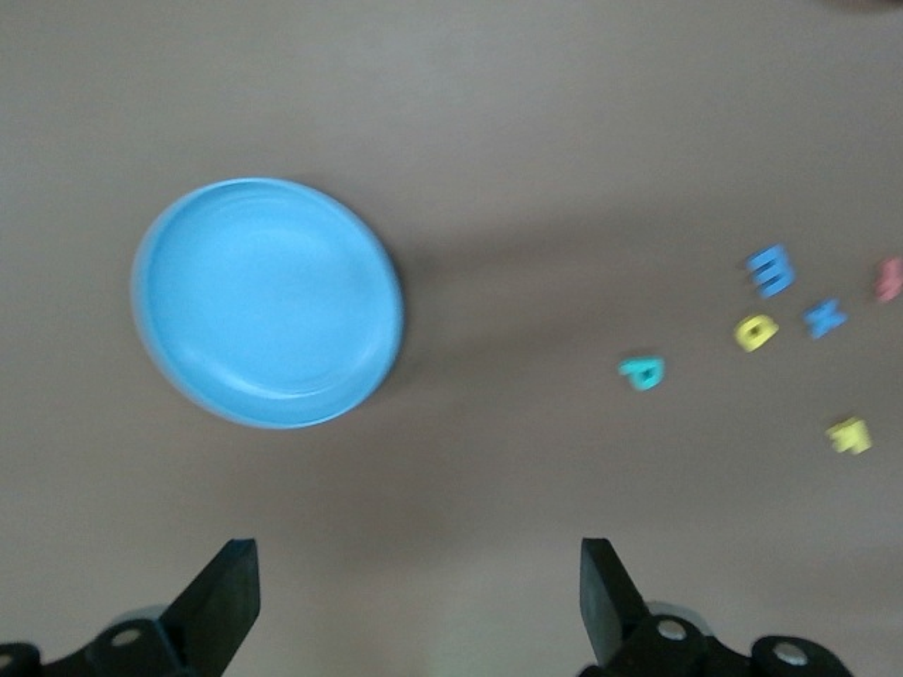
teleop here, will the blue plate at column 268, row 295 fit between the pads at 10 centimeters open?
(A) Yes
(B) No
Answer:
B
